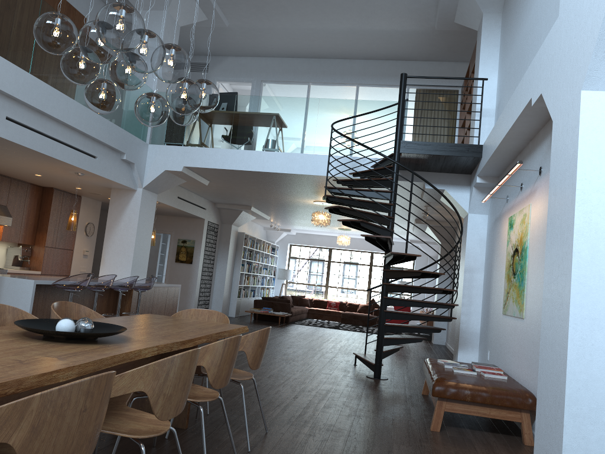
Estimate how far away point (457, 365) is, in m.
5.62
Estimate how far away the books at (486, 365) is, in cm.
592.9
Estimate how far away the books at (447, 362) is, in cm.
596.5
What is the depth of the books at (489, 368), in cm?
562.1
